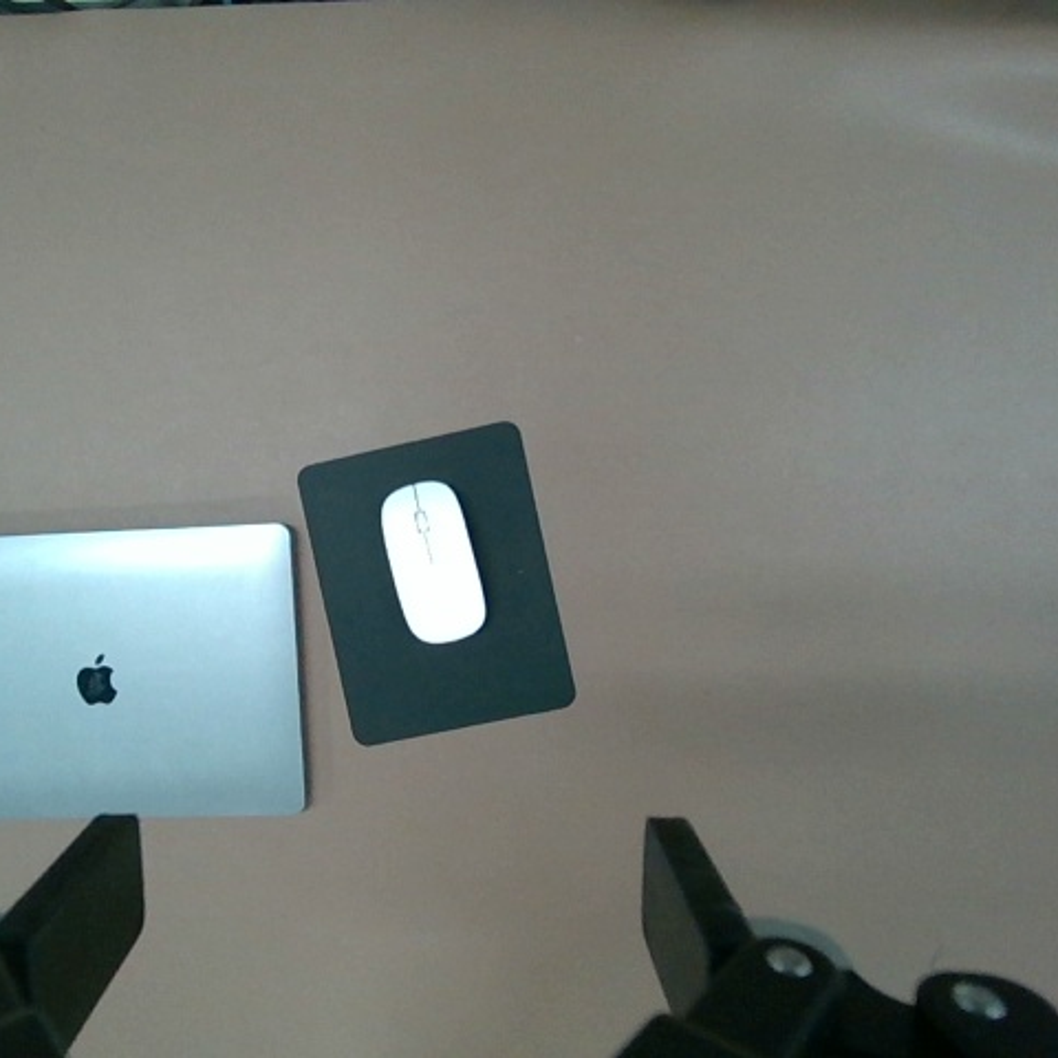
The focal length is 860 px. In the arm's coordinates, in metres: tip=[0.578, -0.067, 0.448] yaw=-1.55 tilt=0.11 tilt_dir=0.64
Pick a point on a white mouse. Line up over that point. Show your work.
White mouse: at (422, 516)
Going straight down, the gripper lands at: (473, 627)
Offset right in the picture: about -0.034 m
Offset up in the picture: about 0.079 m
Picture right, in the arm's axes = (cos(yaw), sin(yaw)) = (cos(-1.55), sin(-1.55)) = (0.021, -1.000)
Picture up, in the arm's axes = (-sin(yaw), cos(yaw)) = (1.000, 0.021)
Move = offset right * picture right + offset up * picture up = -0.034 * (0.021, -1.000) + 0.079 * (1.000, 0.021) = (0.078, 0.036) m
Goal = tip + move = (0.578, -0.067) + (0.078, 0.036) = (0.656, -0.031) m
Distance to move = sqrt(0.078^2 + 0.036^2) = 0.086 m
Already lined up (within 0.02 m)? 0.086 >= 0.02, so no
